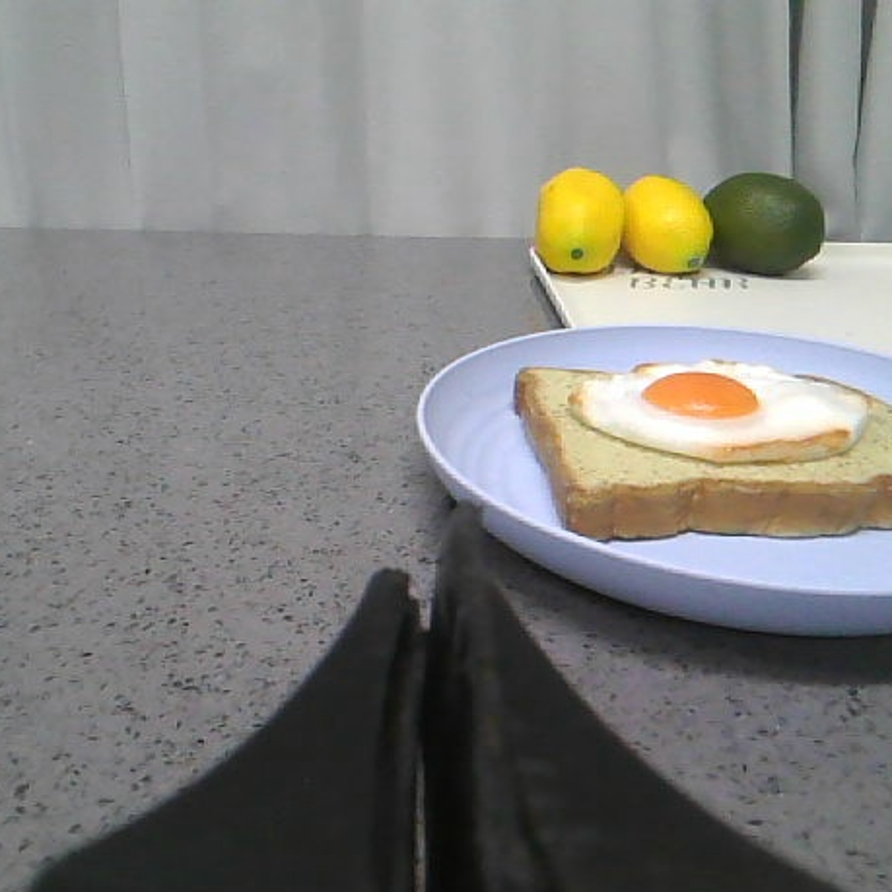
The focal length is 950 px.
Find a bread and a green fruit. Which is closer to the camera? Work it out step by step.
Bread: at (617, 486), depth ≈ 30.4 cm
Green fruit: at (766, 218), depth ≈ 63.1 cm
Compare the depths: 30.4 < 63.1
Closer: bread
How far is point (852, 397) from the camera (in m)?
0.35
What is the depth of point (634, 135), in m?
0.75
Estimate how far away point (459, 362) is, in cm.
38.8
